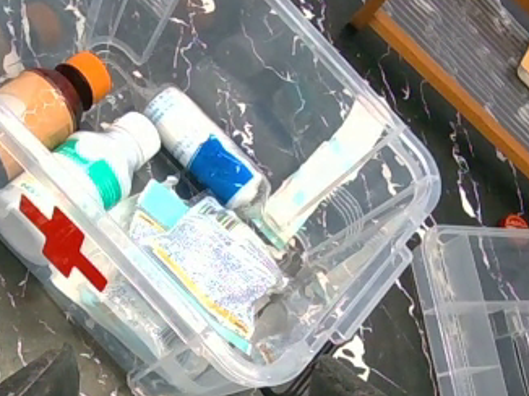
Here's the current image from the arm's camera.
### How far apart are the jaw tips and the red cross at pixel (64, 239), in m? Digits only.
0.159

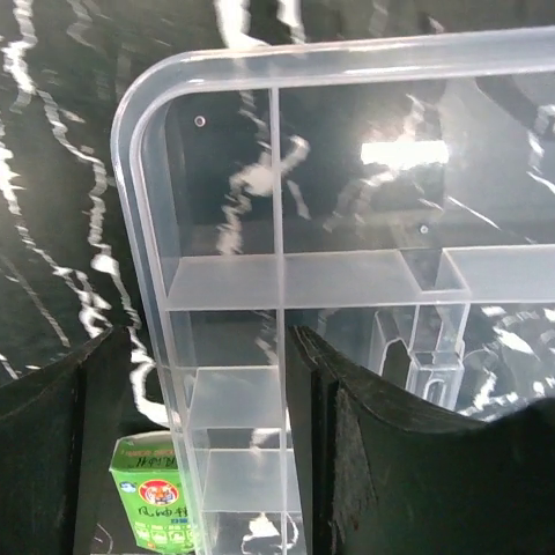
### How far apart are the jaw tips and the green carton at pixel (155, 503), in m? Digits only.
0.087

